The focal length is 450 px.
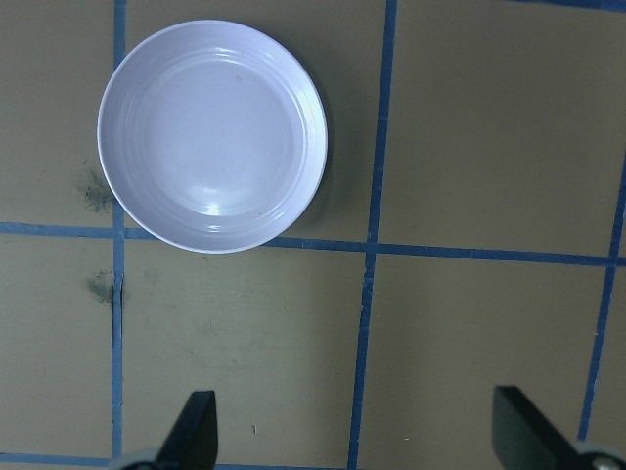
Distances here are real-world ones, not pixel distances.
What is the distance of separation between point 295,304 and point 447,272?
0.152 meters

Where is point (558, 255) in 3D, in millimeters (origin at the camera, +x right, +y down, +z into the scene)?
(238, 23, 447)

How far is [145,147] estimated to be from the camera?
1.357 ft

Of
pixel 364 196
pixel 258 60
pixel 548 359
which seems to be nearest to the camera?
pixel 258 60

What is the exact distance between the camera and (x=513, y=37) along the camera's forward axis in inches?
16.38

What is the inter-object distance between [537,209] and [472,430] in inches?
9.33

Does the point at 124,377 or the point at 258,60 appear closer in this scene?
the point at 258,60

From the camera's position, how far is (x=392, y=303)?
44.8 cm

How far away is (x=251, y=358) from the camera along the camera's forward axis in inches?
17.80

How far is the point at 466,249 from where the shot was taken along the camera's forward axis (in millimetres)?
443

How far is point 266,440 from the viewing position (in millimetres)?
465

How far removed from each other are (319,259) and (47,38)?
0.318 m

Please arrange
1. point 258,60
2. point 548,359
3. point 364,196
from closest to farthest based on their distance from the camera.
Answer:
1. point 258,60
2. point 364,196
3. point 548,359

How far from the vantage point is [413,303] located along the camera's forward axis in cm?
44.9

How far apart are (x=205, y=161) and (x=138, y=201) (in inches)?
2.77

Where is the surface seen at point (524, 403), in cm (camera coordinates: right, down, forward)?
(6.0, 5.0, 13.0)

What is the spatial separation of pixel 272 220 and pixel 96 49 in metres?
0.221

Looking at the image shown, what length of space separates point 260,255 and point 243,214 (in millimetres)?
42

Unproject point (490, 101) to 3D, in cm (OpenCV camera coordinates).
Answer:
(16.1, -12.3, 42.3)

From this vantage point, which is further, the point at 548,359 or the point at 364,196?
the point at 548,359

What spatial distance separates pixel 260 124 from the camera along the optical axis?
0.418 metres

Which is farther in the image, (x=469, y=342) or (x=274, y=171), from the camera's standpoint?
(x=469, y=342)

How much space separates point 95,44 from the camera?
0.405 metres
